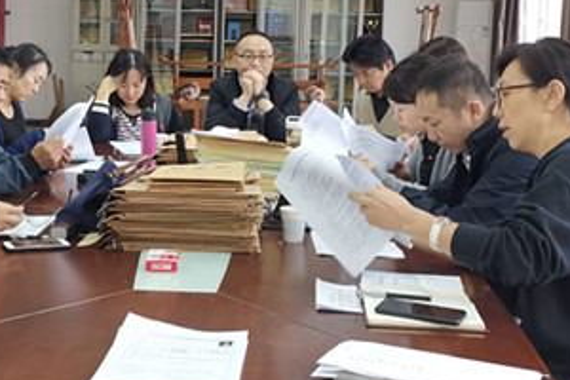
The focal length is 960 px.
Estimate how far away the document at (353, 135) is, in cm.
299.4
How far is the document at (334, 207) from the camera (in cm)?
192.8
